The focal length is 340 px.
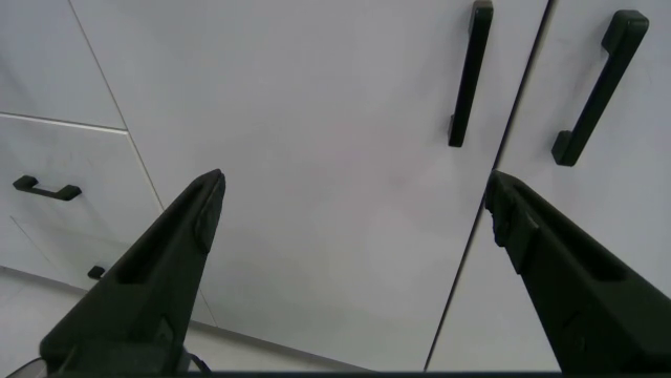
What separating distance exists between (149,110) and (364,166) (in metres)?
0.23

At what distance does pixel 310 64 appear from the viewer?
0.906 ft

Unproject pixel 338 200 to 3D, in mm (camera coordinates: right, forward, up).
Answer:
(6, 360, -13)

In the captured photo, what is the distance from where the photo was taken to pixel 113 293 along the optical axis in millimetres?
71

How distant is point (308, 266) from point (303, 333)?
0.18 m

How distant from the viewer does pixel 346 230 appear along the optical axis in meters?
0.39

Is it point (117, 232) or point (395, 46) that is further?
point (117, 232)

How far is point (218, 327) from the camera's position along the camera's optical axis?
0.66 m

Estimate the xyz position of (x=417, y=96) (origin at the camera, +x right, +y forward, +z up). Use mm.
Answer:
(65, 261, 70)

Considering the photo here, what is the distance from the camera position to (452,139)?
9.84 inches

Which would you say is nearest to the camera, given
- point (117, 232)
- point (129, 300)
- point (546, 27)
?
point (129, 300)

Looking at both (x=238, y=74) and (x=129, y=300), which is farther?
(x=238, y=74)

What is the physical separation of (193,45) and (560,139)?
11.85 inches

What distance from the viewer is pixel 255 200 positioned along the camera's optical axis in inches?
15.83

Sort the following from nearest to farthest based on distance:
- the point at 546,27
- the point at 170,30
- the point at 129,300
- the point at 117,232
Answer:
the point at 129,300
the point at 546,27
the point at 170,30
the point at 117,232

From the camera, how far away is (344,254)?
1.344 ft

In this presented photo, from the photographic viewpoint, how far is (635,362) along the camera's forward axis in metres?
0.06

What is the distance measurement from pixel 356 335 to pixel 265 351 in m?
0.22

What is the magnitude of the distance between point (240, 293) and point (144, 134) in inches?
11.35

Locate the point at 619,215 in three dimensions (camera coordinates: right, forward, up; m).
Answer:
(0.225, 0.266, -0.022)

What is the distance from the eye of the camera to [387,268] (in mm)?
396

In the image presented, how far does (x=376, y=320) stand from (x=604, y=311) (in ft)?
1.41
